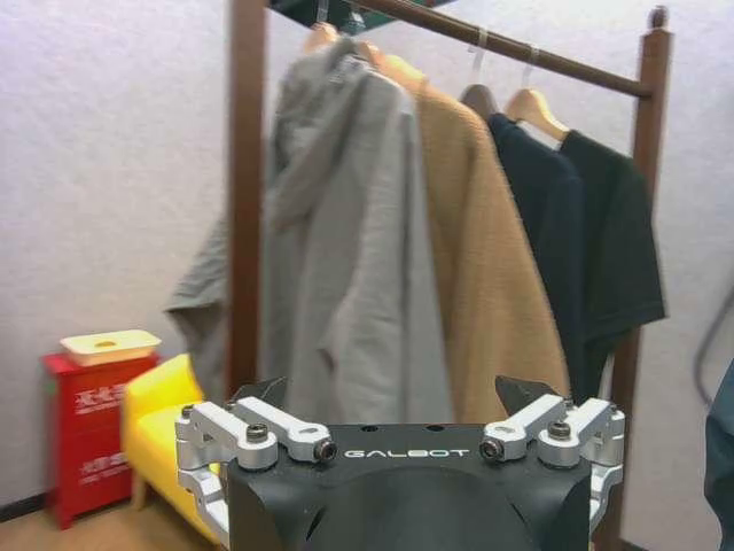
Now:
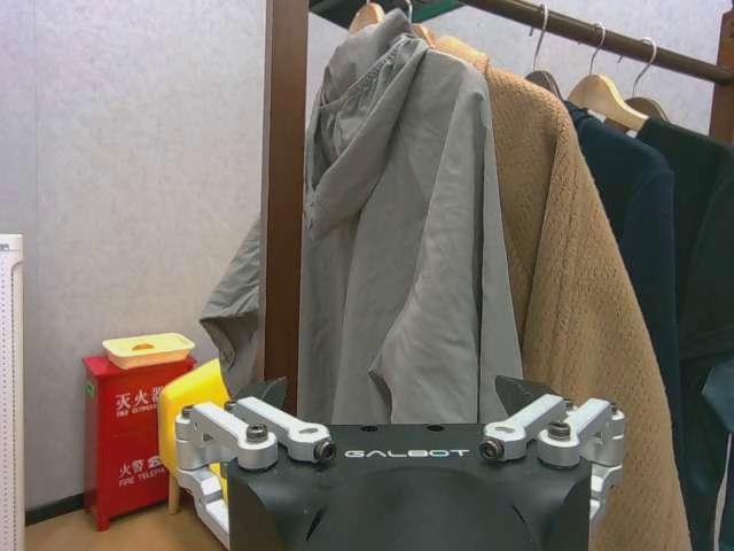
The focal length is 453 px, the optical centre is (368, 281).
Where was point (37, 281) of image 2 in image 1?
out of view
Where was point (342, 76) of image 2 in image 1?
[297, 90]
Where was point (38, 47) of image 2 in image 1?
out of view
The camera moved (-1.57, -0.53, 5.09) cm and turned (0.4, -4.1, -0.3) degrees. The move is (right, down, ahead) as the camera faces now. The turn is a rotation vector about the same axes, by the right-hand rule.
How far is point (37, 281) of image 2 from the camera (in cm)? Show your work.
In image 1: out of view, so can't triangulate
Estimated depth: about 116.3 cm
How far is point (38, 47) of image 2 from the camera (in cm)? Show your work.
In image 1: out of view, so can't triangulate
Estimated depth: about 109.3 cm
